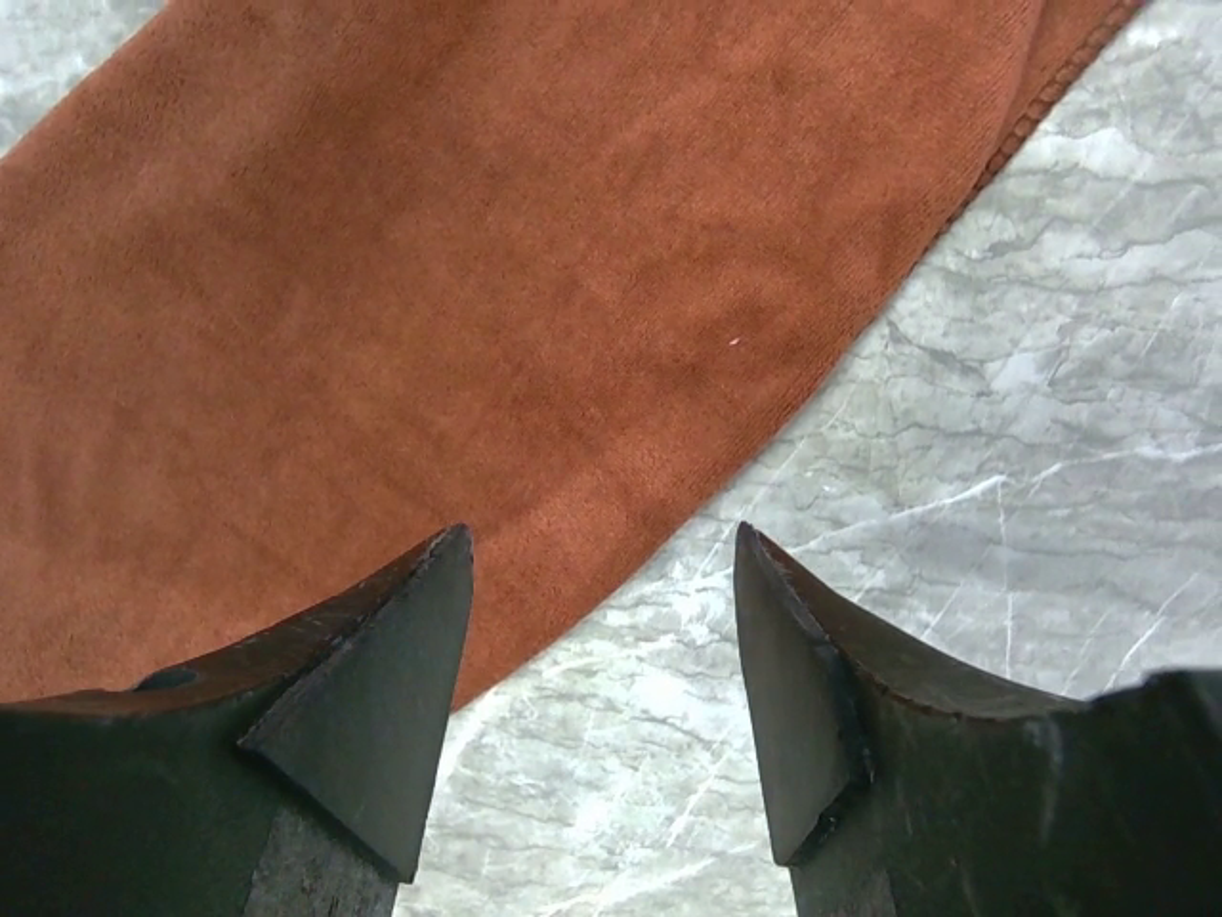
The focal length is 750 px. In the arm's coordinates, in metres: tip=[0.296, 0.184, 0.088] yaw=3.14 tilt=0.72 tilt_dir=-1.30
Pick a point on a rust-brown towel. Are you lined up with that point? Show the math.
Rust-brown towel: at (367, 276)
Where the gripper would land if lowered vertically: (671, 471)
Gap right in the picture: about -0.094 m
Gap up in the picture: about 0.058 m
Picture right, in the arm's axes = (cos(yaw), sin(yaw)) = (cos(3.14), sin(3.14)) = (-1.000, 0.002)
Picture up, in the arm's axes = (-sin(yaw), cos(yaw)) = (-0.002, -1.000)
Move = gap right * picture right + gap up * picture up = -0.094 * (-1.000, 0.002) + 0.058 * (-0.002, -1.000) = (0.094, -0.058) m
Goal = tip + move = (0.296, 0.184) + (0.094, -0.058) = (0.390, 0.126) m
Length of the move = sqrt(0.094^2 + (-0.058)^2) = 0.110 m
Lined up (within 0.02 m)? 0.110 >= 0.02, so no
